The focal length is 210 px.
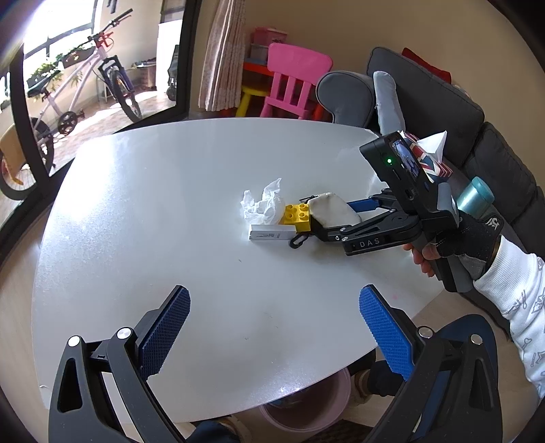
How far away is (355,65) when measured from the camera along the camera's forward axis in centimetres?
96.9

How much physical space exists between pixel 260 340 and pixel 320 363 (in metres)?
0.07

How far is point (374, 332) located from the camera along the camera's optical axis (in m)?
0.09

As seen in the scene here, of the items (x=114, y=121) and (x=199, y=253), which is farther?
(x=114, y=121)

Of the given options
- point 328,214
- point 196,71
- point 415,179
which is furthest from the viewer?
point 196,71

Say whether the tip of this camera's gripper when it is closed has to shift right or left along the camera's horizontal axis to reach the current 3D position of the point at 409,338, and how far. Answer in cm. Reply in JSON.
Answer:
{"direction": "right", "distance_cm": 5.3}

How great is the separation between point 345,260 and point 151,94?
2428 millimetres

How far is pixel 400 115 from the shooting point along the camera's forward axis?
0.59 m

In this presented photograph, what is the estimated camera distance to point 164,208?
0.26 meters

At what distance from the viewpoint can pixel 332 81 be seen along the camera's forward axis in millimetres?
612

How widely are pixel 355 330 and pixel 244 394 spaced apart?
14.0 cm

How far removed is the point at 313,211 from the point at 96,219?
1.039 ft

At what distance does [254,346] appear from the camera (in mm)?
182

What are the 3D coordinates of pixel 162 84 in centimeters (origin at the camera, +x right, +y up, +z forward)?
(-121.1, 157.5, 159.0)

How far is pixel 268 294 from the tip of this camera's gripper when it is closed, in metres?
0.09

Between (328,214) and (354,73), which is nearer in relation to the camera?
(328,214)

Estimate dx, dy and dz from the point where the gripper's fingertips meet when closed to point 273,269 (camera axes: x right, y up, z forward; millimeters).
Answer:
(-2, -9, 108)

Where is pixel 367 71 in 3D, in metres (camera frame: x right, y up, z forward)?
(0.536, 0.932, 0.865)

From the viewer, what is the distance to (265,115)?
3.893ft

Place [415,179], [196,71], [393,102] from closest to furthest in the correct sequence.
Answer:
[415,179] → [393,102] → [196,71]

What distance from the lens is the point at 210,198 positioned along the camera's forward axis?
0.28 meters

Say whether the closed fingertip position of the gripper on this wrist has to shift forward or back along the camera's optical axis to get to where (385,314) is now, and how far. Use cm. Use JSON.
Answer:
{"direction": "back", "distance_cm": 5.0}

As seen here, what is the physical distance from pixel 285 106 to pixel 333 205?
3.427 ft

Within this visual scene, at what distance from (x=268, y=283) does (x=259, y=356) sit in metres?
0.08

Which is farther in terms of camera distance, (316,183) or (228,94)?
(228,94)

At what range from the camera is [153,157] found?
0.32 m

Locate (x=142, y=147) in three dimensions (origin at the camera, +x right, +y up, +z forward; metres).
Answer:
(-0.265, 0.168, 0.331)
